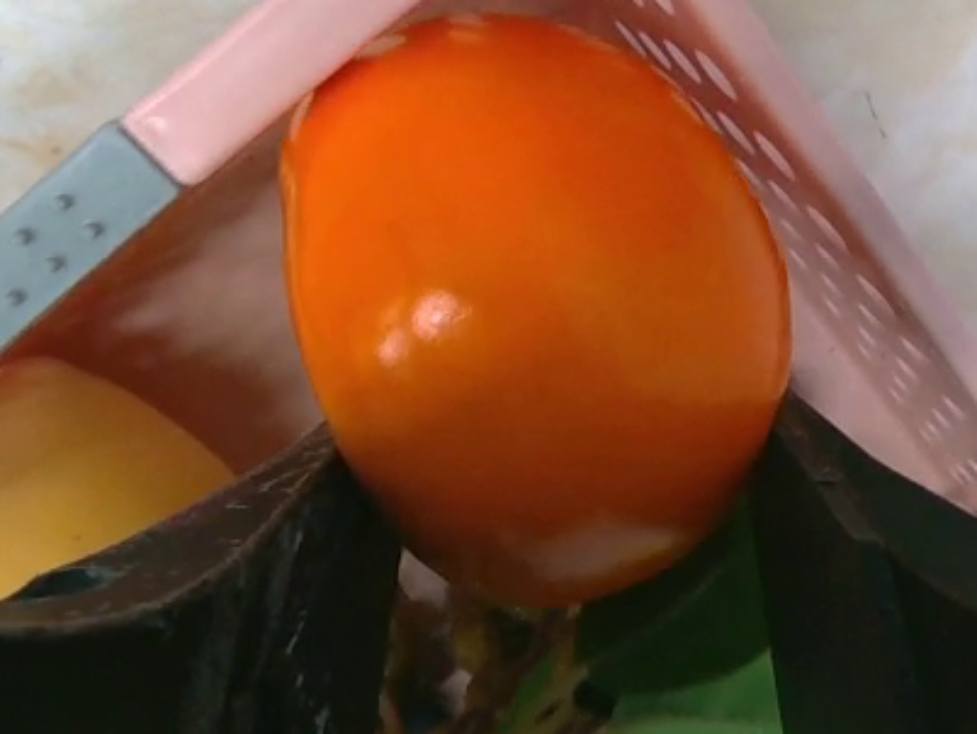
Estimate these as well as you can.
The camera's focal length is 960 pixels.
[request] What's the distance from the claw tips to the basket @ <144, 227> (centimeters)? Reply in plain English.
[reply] The Euclidean distance from the gripper fingertips to the basket is 6.8 cm.
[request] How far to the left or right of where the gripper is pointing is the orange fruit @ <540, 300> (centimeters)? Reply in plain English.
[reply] Taken left-right from the claw, the orange fruit @ <540, 300> is located 0.4 cm to the left.
